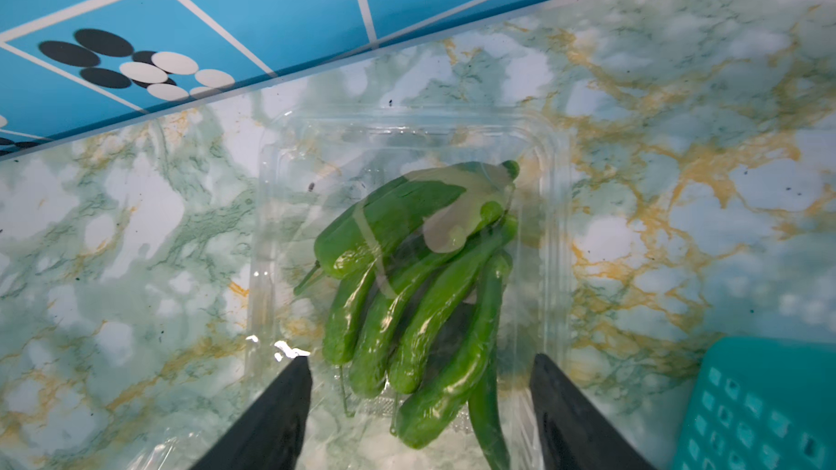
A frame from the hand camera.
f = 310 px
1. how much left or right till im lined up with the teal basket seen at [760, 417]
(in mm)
119 mm right to line up with the teal basket seen at [760, 417].
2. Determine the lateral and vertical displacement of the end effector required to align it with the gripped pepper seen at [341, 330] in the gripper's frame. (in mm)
In gripper coordinates, pointing the fingers straight at the gripped pepper seen at [341, 330] calls for a shift of 34 mm left and 33 mm down.
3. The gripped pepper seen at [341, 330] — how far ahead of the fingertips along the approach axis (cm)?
About 4.4 cm, forward only.
